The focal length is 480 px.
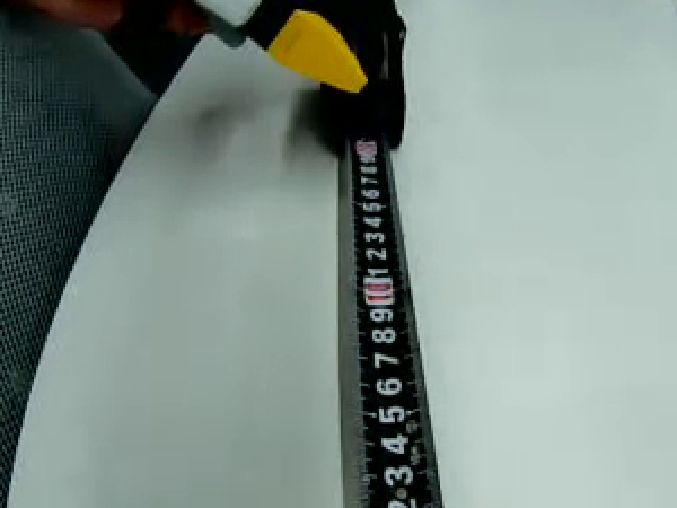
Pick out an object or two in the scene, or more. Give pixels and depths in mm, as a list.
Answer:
- case (375, 73): 242 mm
- blade (384, 384): 156 mm

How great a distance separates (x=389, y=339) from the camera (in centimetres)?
16.9

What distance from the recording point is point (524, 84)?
0.30 metres

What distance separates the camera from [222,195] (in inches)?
10.25

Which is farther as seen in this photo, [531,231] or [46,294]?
[46,294]

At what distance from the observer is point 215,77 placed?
389 millimetres

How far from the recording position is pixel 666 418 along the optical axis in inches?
5.40

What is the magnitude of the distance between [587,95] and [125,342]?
1.027 feet

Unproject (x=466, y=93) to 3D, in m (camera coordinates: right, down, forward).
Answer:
(0.081, -0.108, 0.296)

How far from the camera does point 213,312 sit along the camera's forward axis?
203mm

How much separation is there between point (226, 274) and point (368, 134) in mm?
108

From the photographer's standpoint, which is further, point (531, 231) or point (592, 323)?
point (531, 231)

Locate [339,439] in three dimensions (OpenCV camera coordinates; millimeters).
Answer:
(-1, 64, 157)

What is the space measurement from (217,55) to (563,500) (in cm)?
45.1

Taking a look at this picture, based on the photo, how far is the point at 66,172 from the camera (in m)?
0.30

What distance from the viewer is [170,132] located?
1.091 feet

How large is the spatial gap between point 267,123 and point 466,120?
0.13m
